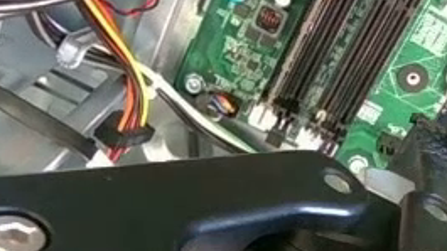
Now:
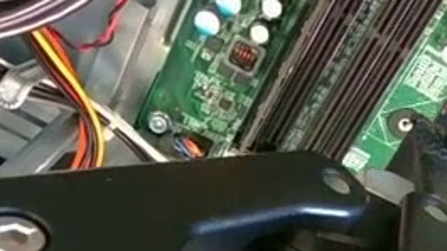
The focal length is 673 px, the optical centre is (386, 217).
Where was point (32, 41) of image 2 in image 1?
[86, 10]
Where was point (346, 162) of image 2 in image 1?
[361, 115]
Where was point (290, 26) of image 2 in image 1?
out of view
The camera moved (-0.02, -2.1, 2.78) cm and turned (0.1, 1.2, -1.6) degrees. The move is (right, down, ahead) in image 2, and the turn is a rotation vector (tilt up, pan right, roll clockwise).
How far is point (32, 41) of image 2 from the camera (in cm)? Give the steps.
In image 1: (86, 10)
Lens distortion: small
Without the rotation = (86, 10) rotated by (-0.1, -1.2, 1.6) degrees = (75, 1)
Parallax in x = 75 − 32 = 43 px
Pixels from centre = 75 − 386 = -311 px
Depth = (focal length × move right − pixels from centre × move ahead) / parallax = (673 × (-0.02) − (-311) × 2.78) / 43 = (-13.46 − (-864.58)) / 43 = 851.12 / 43 = 19.8 cm
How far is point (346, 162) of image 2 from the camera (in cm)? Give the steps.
In image 1: (361, 115)
Lens distortion: small
Without the rotation = (361, 115) rotated by (-0.1, -1.2, 1.6) degrees = (350, 115)
Parallax in y = 115 − 162 = -47 px
Pixels from centre = 115 − 217 = -102 px
Depth = (focal length × move down − pixels from centre × move ahead) / parallax = (673 × (-2.1) − (-102) × 2.78) / (-47) = (-1413.3 − (-283.56)) / (-47) = -1129.74 / (-47) = 24.0 cm
